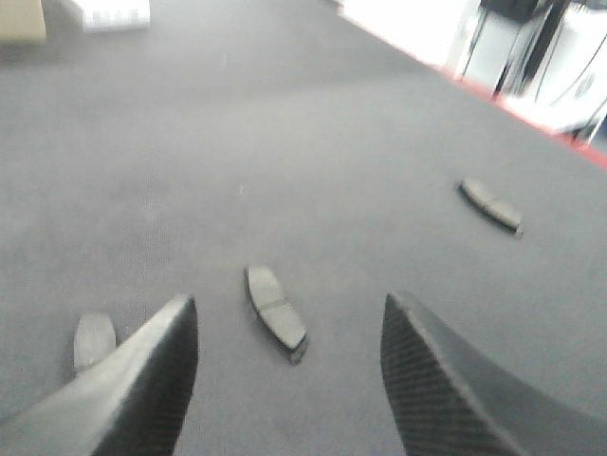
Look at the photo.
the spot at pixel (23, 166) camera distance:
23 inches
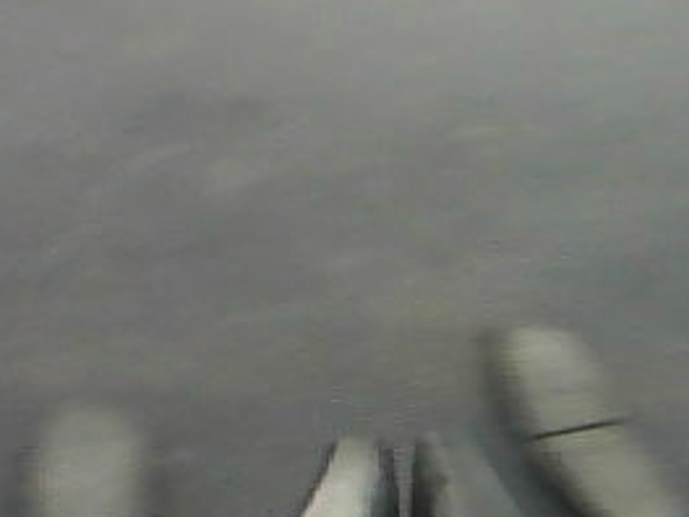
the spot at pixel (241, 364) camera distance:
18 inches
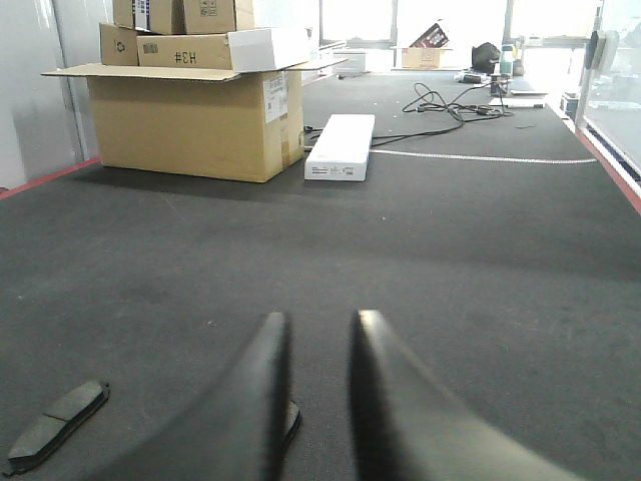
the spot at pixel (144, 252) camera distance:
32 inches
